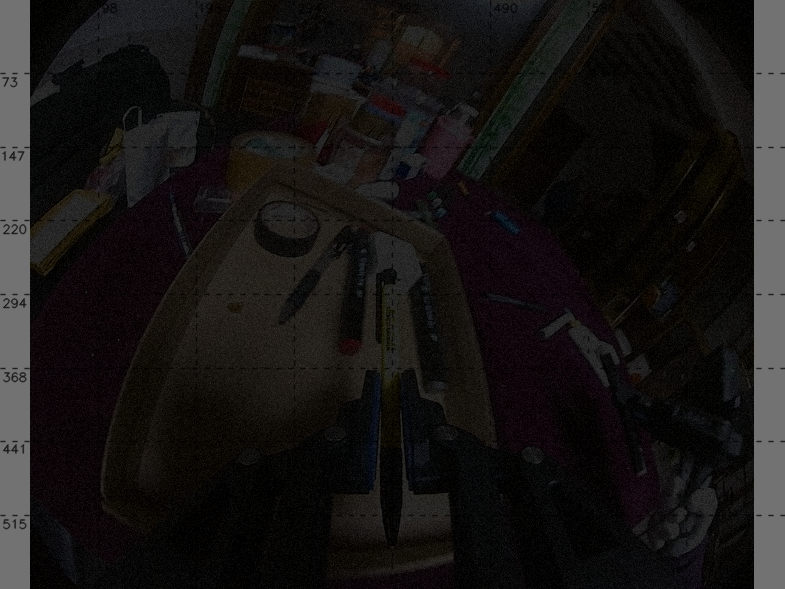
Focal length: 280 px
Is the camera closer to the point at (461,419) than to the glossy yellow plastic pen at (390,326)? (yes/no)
No
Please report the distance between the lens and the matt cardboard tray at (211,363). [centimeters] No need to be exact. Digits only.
14
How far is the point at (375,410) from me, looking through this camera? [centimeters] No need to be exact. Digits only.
9
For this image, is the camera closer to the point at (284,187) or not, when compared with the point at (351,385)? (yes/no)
No
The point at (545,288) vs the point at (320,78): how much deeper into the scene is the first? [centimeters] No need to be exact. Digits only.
15
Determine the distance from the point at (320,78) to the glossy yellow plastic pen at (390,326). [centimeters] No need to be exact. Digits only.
43
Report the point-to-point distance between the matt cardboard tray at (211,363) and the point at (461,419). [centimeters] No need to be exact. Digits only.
18
